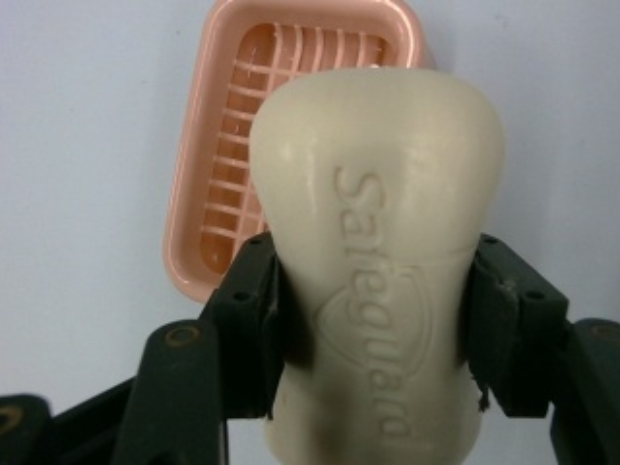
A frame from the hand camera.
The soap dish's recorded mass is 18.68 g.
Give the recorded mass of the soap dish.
18.68 g

Where along the depth axis is the cream soap bar @ (x=374, y=221), counting from the camera? (Unit: cm) Round it. Answer in JSON.
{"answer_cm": 8}

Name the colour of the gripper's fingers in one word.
black

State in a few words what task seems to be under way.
placing soap in a dish

From where this photo was taken, how far away is the pink slatted soap dish @ (x=217, y=163)? (Unit: cm) Round it. Answer in JSON.
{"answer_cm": 18}

The surface at (x=390, y=338) — depth? (Unit: cm) Round it. Answer in JSON.
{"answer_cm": 8}

Compute the norm of the vector from the surface at (x=444, y=229) to the pink slatted soap dish @ (x=217, y=163). (Unit: cm) Round it. Answer in JSON.
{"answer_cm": 12}

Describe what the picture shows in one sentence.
A black gripper holds a cream Safeguard soap bar above a pale surface, with a pink slatted soap dish partly hidden behind it.

